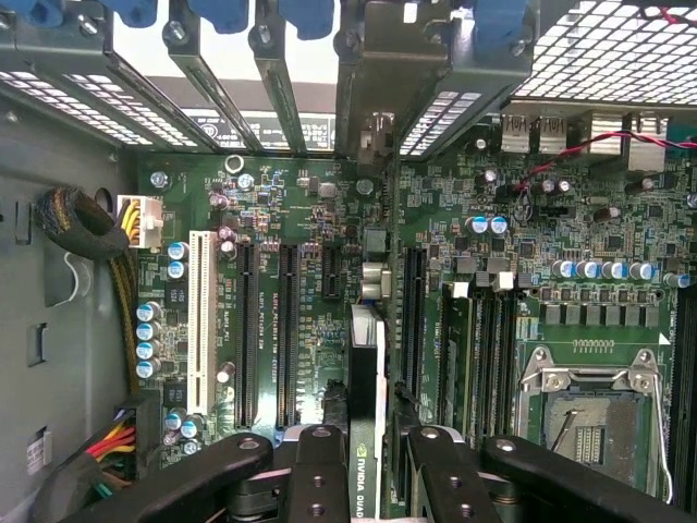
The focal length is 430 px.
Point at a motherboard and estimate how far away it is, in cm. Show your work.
Location: (524, 299)
Opposite edges: (138, 332), (674, 332)
Apparent size = 674 - 138 = 536 px
True size: about 27.0 cm
Depth = focal length * true size / apparent size = 430 * 27.0 / 536 = 21.7 cm
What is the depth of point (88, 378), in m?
0.18
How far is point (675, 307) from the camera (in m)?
0.22
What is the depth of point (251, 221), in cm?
21.0
